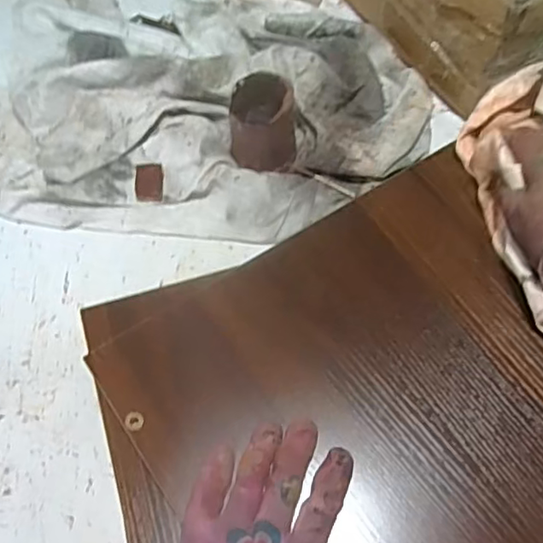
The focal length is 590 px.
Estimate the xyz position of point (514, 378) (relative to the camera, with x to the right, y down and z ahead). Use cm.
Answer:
(16.4, 7.4, 38.7)

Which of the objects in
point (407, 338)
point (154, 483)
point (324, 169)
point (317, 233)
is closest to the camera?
point (154, 483)

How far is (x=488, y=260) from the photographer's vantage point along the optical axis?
433 millimetres

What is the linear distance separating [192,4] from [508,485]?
574mm

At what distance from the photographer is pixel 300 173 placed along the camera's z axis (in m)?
0.58

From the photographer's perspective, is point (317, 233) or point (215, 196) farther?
point (215, 196)

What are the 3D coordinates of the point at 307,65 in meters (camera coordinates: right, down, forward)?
(0.035, -0.190, 0.610)

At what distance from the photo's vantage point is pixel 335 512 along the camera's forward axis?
338 mm

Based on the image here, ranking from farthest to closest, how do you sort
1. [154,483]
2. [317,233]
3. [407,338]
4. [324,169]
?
[324,169], [317,233], [407,338], [154,483]

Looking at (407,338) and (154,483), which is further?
(407,338)

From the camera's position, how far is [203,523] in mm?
319

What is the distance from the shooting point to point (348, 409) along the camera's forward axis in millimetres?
379

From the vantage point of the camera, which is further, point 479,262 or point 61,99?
point 61,99

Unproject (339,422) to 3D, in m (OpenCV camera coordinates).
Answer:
(0.045, 0.101, 0.375)

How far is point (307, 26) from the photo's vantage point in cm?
65.0

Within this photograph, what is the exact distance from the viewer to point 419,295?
1.375 feet

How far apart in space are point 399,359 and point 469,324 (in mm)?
55

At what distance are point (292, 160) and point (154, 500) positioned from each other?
0.35 meters

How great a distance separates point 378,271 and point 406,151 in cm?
19.5

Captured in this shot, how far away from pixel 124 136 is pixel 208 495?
39.5 centimetres

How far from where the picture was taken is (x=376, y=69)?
62.5 centimetres

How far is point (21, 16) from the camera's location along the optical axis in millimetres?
695
